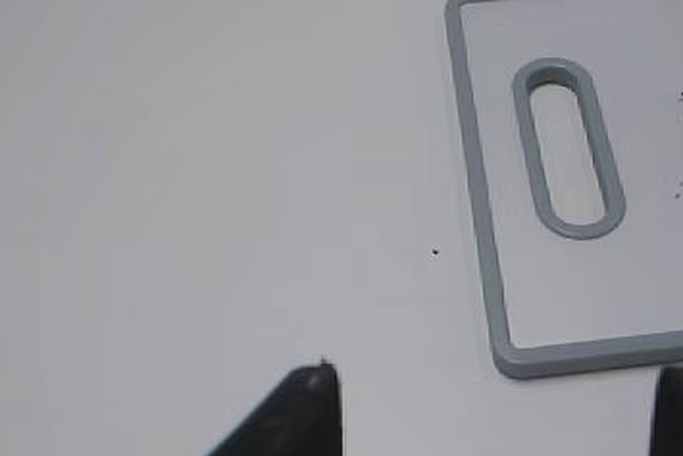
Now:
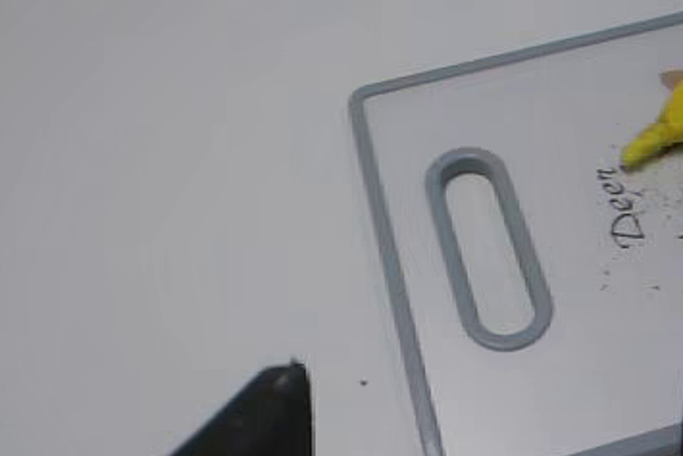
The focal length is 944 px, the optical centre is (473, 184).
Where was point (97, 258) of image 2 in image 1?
[193, 113]
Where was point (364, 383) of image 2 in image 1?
[436, 252]
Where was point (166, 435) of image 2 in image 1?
[242, 274]
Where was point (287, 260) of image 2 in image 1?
[372, 137]
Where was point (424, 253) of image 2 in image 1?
[504, 145]
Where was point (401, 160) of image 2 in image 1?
[491, 61]
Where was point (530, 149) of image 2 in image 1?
[618, 66]
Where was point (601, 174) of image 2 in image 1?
out of view
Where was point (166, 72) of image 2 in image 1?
out of view
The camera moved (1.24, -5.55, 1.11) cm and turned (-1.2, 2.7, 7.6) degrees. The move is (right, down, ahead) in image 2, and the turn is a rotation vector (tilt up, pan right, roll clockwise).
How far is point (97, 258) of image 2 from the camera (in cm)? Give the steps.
Same point in image 1: (193, 113)
Lens distortion: small
Without the rotation = (193, 113) rotated by (1.2, -2.7, -7.6) degrees = (135, 133)
Parallax in y = 133 − 258 = -125 px
Pixels from centre = 133 − 184 = -51 px
Depth = (focal length × move down − pixels from centre × move ahead) / parallax = (944 × (-5.55) − (-51) × 1.11) / (-125) = (-5239.2 − (-56.61)) / (-125) = -5182.59 / (-125) = 41.5 cm
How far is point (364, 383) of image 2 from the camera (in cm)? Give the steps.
Same point in image 1: (436, 252)
Lens distortion: small
Without the rotation = (436, 252) rotated by (1.2, -2.7, -7.6) degrees = (400, 240)
Parallax in y = 240 − 383 = -143 px
Pixels from centre = 240 − 184 = 56 px
Depth = (focal length × move down − pixels from centre × move ahead) / parallax = (944 × (-5.55) − 56 × 1.11) / (-143) = (-5239.2 − 62.16) / (-143) = -5301.36 / (-143) = 37.1 cm
